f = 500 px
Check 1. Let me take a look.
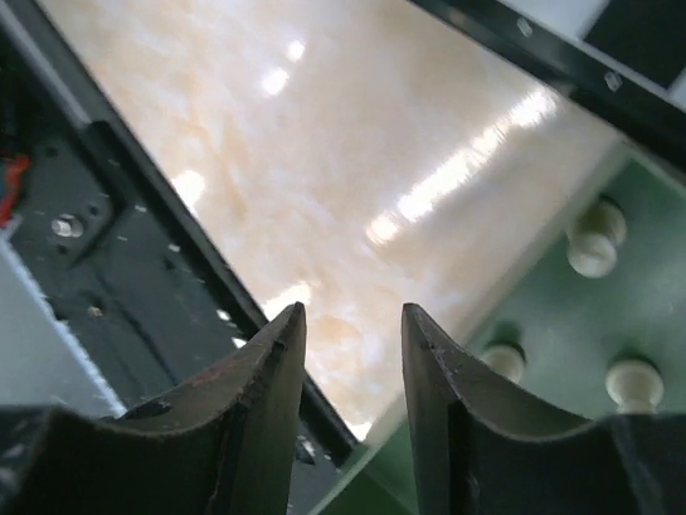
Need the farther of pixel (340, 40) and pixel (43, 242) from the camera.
Looks like pixel (43, 242).
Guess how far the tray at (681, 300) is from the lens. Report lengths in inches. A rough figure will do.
Its depth is about 7 inches.
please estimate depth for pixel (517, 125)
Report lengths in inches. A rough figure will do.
Depth: 7 inches.
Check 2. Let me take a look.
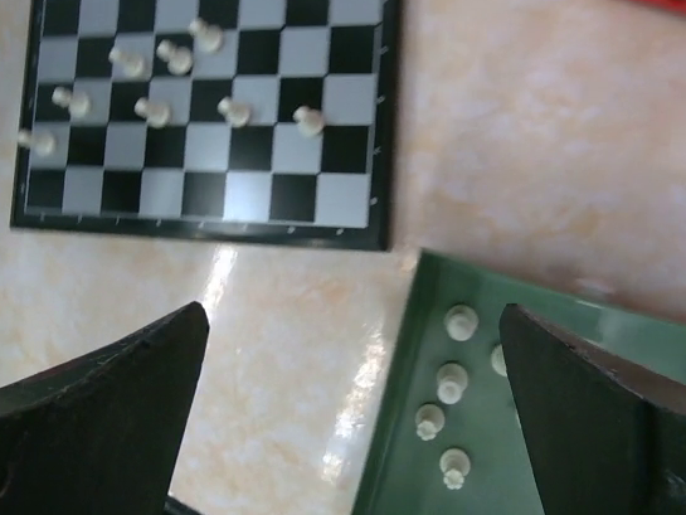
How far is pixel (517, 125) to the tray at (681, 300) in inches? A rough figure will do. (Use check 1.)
I'd say 3 inches.
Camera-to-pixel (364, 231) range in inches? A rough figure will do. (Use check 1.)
Roughly 9 inches from the viewpoint.
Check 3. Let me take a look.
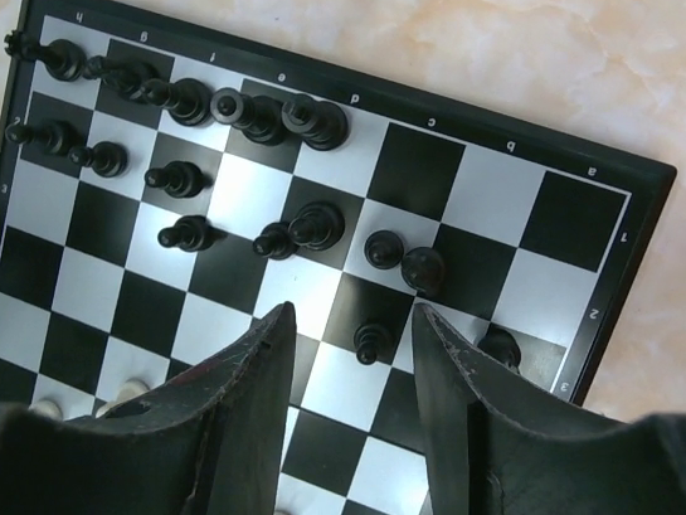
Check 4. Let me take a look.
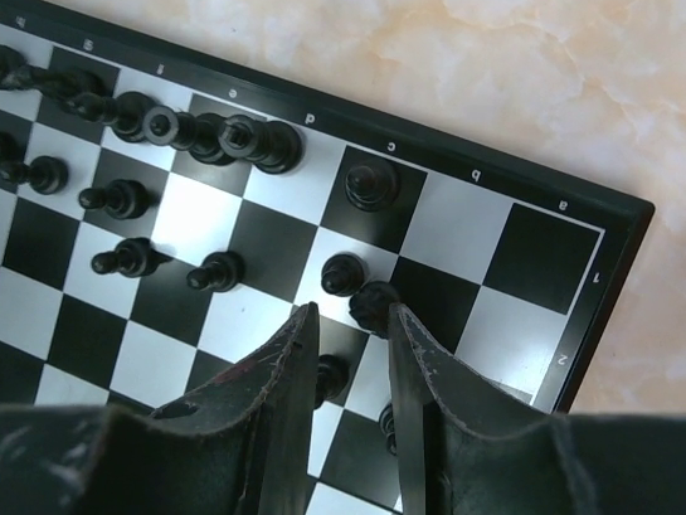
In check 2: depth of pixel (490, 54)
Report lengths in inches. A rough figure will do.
That's 12 inches.
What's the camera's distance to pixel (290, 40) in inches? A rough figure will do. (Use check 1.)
About 8 inches.
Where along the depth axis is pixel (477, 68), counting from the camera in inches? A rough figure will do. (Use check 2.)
Somewhere near 12 inches.
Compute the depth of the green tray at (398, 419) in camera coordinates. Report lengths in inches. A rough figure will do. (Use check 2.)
The green tray at (398, 419) sits about 12 inches away.
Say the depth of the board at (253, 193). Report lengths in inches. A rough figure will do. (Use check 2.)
Depth: 13 inches.
